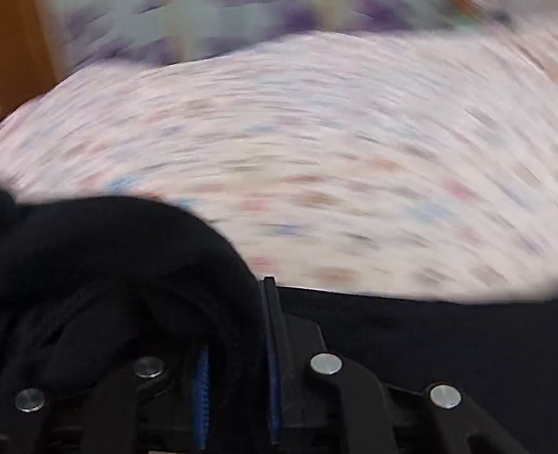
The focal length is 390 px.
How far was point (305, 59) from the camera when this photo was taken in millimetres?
1005

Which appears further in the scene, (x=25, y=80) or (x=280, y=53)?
(x=25, y=80)

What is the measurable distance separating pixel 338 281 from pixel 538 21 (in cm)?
120.1

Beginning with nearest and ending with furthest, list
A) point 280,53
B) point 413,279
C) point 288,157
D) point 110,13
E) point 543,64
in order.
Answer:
point 413,279 < point 288,157 < point 543,64 < point 280,53 < point 110,13

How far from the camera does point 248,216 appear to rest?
0.466 m

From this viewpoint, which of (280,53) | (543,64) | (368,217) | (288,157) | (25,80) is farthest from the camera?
(25,80)

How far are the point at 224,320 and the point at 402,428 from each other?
0.049 meters

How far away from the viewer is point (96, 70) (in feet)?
3.481

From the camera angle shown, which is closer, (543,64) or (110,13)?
(543,64)

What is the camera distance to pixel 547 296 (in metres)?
0.309

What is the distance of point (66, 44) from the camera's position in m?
1.838

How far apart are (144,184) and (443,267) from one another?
415 mm

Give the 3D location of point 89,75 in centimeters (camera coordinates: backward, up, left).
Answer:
(-100.8, 45.0, 56.5)

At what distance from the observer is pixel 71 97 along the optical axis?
86.6cm

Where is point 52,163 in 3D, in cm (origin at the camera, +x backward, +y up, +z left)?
(-62.3, 11.1, 41.4)

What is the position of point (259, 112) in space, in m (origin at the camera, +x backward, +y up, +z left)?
(-0.754, 0.227, 0.038)

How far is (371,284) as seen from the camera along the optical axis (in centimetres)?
36.1

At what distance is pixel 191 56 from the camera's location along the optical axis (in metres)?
1.973

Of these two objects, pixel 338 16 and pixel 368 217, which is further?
pixel 338 16

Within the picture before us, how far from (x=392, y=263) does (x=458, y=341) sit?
0.124 meters

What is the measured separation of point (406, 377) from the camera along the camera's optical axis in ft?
0.834

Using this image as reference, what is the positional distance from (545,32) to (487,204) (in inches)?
36.25

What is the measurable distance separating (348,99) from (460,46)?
484 millimetres
